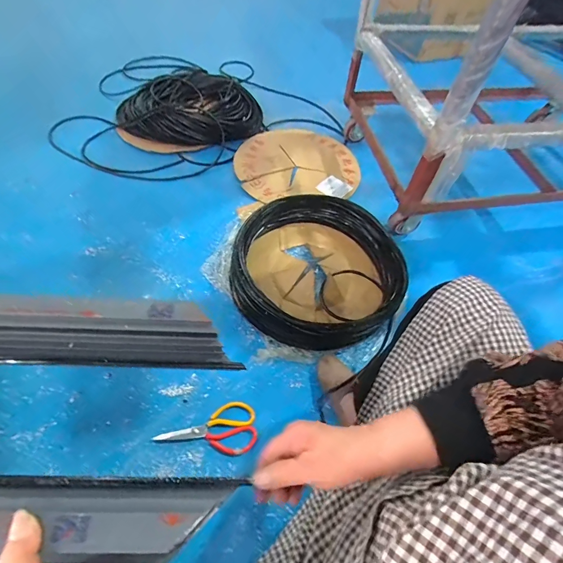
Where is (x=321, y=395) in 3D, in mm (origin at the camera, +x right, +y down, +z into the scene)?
(95, 272, 814)

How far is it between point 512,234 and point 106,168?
1440mm

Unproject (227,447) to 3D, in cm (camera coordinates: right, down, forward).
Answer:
(-11.7, 35.8, 73.4)

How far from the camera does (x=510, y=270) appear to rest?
113.7cm

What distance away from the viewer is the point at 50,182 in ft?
3.742

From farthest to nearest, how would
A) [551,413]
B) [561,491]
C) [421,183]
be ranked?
[421,183]
[551,413]
[561,491]

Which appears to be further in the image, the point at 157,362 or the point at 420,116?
the point at 420,116

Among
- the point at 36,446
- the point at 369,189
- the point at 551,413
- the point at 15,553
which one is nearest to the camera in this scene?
the point at 15,553

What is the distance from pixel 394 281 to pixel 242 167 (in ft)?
2.240

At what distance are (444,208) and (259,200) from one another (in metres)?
0.590

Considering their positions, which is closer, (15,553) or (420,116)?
(15,553)

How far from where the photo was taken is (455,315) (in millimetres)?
474

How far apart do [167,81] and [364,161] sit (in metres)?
0.878

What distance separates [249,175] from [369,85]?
1.811ft

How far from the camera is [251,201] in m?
1.180

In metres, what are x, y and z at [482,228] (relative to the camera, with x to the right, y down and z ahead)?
(0.687, -0.182, 1.162)

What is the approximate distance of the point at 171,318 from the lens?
0.344 metres

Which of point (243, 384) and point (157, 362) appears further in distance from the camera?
point (243, 384)

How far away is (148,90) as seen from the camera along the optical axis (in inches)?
54.23

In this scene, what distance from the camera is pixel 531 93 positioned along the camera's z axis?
1381 mm

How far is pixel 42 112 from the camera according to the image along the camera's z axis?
1.503 m

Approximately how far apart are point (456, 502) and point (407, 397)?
0.230 m

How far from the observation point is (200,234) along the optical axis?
3.528 ft
